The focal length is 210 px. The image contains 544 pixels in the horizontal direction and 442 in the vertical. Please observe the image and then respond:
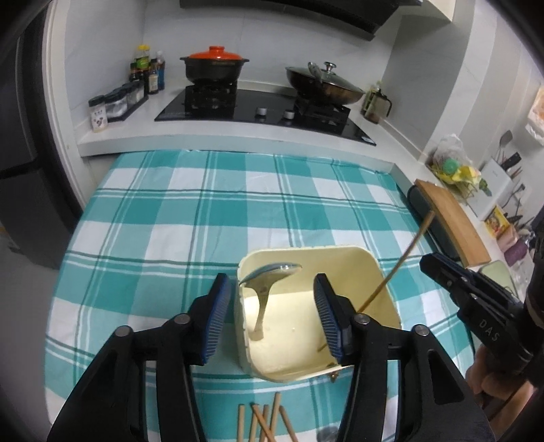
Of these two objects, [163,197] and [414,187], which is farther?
[414,187]

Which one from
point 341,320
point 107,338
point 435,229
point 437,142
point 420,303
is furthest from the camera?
point 437,142

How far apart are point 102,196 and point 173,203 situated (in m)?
0.188

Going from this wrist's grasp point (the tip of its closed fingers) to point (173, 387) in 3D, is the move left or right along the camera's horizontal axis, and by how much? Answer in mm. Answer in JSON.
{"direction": "left", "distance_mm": 30}

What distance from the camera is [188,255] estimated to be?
32.1cm

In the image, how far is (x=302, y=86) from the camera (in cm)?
61.8

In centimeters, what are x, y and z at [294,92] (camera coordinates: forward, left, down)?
(89.1, -12.1, -65.6)

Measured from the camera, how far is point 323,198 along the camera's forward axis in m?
0.477

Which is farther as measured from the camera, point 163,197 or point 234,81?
point 234,81

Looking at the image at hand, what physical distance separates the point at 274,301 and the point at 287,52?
103.3cm

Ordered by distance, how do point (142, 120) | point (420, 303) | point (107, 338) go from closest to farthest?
point (107, 338)
point (420, 303)
point (142, 120)

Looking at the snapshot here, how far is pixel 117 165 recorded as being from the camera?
42.8 centimetres

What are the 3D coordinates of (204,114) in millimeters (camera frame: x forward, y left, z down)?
(556, 201, -340)

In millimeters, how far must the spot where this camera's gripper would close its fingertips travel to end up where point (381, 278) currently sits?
152

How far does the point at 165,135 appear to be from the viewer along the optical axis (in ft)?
1.503

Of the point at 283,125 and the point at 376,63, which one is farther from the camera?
the point at 376,63

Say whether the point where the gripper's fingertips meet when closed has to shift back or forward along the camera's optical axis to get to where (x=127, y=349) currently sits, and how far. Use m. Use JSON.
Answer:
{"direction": "back", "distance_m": 0.075}

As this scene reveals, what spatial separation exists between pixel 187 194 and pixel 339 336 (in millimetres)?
403

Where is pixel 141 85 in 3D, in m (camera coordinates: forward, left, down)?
(0.572, 0.503, -0.548)

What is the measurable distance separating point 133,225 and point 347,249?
360 millimetres

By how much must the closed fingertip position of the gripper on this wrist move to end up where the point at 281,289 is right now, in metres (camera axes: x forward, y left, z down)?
(0.162, -0.016, 0.058)

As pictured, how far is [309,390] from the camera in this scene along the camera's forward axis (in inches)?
8.48

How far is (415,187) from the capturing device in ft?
1.691

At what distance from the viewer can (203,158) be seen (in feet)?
1.608

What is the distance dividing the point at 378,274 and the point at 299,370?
0.544 ft

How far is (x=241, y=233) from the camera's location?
36.9 centimetres

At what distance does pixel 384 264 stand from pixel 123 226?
1.705 feet
